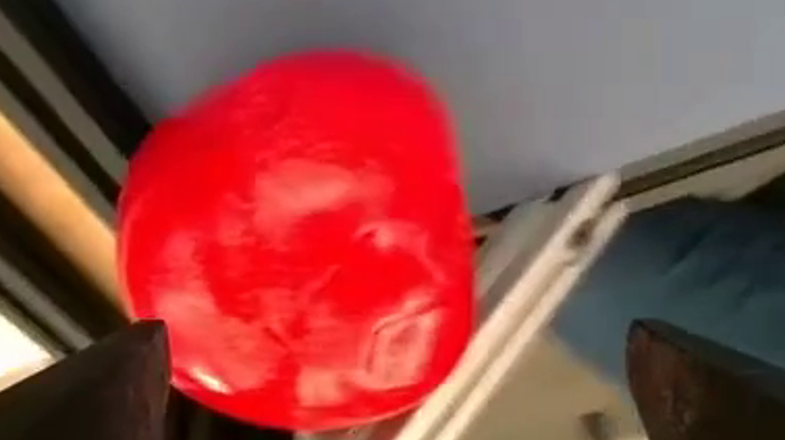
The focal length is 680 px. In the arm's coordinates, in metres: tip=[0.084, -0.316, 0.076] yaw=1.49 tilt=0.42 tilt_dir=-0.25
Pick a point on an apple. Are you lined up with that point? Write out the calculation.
Apple: at (295, 237)
Going straight down, the gripper lands at: (390, 270)
Gap right in the picture ~ -0.017 m
Gap up in the picture ~ 0.005 m
Picture right, in the arm's axes = (cos(yaw), sin(yaw)) = (cos(1.49), sin(1.49)) = (0.081, 0.997)
Picture up, in the arm's axes = (-sin(yaw), cos(yaw)) = (-0.997, 0.081)
Move = gap right * picture right + gap up * picture up = -0.017 * (0.081, 0.997) + 0.005 * (-0.997, 0.081) = (-0.006, -0.017) m
Target = tip + move = (0.084, -0.316) + (-0.006, -0.017) = (0.078, -0.333) m
Length of the move = sqrt((-0.006)**2 + (-0.017)**2) = 0.018 m
Lined up (within 0.02 m)? 0.018 < 0.02, so yes
